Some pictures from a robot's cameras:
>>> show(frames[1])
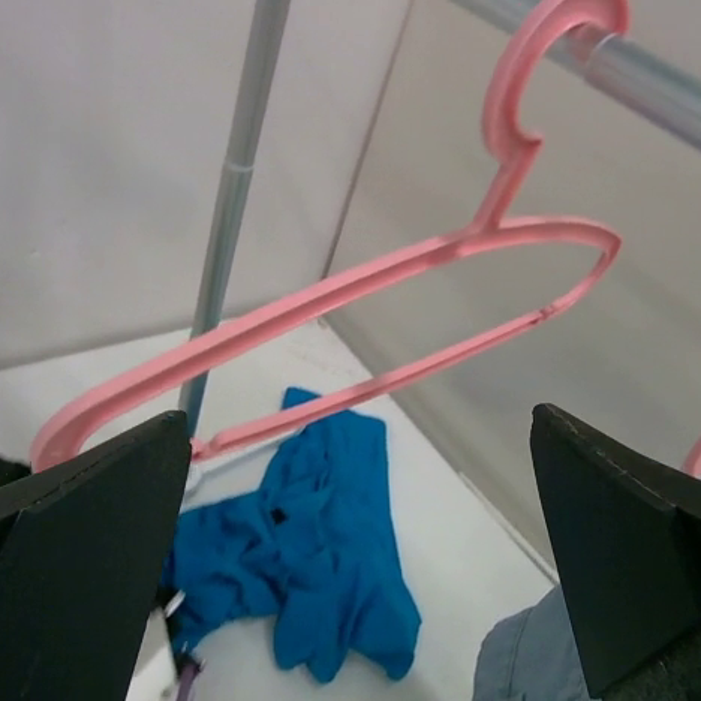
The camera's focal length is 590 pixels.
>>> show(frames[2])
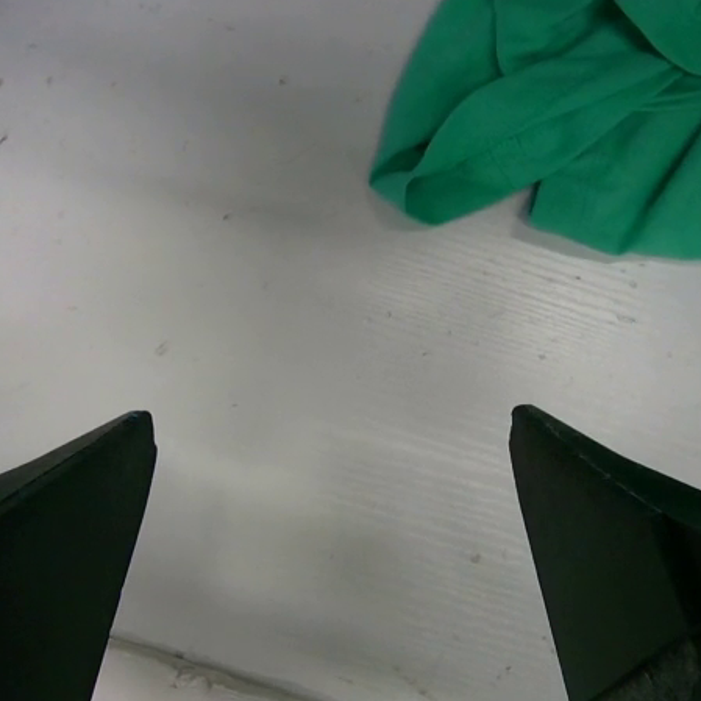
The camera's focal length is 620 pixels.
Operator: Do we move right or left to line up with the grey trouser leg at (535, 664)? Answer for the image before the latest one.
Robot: Right
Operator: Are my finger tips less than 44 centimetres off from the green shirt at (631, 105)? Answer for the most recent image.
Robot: Yes
